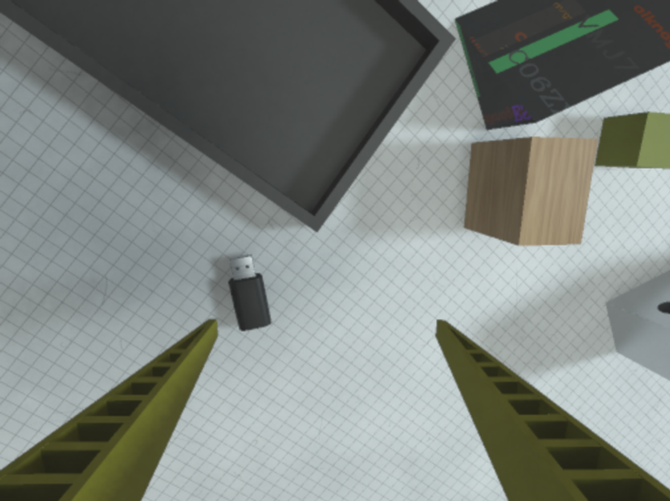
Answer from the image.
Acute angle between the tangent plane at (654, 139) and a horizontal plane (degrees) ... 0 degrees
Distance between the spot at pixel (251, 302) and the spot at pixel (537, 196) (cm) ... 16 cm
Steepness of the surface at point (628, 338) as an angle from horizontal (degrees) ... 90 degrees
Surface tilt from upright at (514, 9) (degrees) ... 55 degrees
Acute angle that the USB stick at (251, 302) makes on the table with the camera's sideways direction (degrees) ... 82 degrees
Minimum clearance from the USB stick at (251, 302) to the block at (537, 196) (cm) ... 13 cm
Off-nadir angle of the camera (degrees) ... 16 degrees
